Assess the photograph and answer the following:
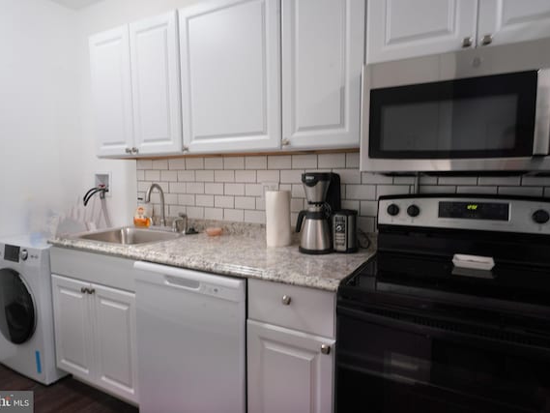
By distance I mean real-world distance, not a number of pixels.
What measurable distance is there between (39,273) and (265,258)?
1427 millimetres

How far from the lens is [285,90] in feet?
4.98

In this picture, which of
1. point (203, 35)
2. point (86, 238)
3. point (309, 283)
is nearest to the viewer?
point (309, 283)

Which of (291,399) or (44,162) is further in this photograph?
(44,162)

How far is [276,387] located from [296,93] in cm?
120

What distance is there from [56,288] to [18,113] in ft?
4.20

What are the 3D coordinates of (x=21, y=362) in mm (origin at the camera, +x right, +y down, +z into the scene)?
(-1589, 977, 2124)

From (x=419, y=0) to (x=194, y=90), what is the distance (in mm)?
1090

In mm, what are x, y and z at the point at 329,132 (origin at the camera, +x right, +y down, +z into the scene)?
(233, -315, 1450)

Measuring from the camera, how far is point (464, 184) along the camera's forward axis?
1.49 metres

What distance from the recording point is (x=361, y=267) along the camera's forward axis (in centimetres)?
128

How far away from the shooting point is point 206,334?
1.35 meters

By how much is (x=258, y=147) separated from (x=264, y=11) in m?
0.61

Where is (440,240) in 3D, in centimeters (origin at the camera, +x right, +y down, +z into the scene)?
(66, 13, 134)

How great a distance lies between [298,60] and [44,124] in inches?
81.3

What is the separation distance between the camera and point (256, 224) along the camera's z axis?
200 cm

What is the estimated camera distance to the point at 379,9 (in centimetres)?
128

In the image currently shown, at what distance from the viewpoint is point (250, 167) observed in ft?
6.58

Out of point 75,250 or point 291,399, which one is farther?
point 75,250

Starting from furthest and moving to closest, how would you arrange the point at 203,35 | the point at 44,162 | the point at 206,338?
the point at 44,162 → the point at 203,35 → the point at 206,338

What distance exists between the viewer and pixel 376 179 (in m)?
1.67

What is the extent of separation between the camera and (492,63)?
107 cm
